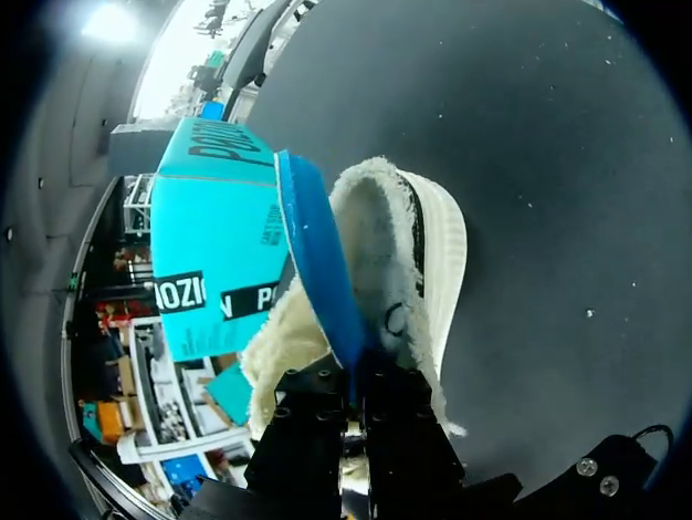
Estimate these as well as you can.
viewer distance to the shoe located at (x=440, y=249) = 11.0 centimetres
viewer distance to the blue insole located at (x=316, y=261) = 8.6 centimetres
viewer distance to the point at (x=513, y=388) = 9.6 centimetres
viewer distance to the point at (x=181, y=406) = 124.1 centimetres
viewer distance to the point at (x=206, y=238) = 19.0 centimetres
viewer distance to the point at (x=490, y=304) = 11.3 centimetres
